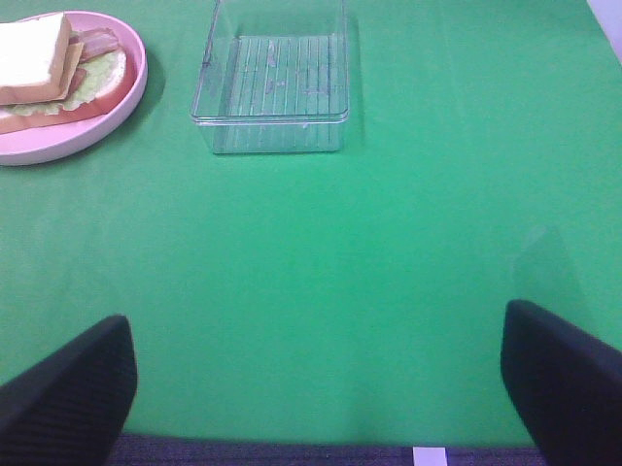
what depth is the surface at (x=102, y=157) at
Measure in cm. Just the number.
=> 44.0
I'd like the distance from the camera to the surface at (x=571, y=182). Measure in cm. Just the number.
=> 40.1
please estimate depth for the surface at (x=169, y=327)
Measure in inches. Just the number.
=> 13.6
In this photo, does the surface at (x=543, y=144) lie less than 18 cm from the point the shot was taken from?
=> nope
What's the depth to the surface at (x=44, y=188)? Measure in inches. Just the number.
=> 16.6
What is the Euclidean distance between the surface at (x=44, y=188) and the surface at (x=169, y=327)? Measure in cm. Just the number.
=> 18.2
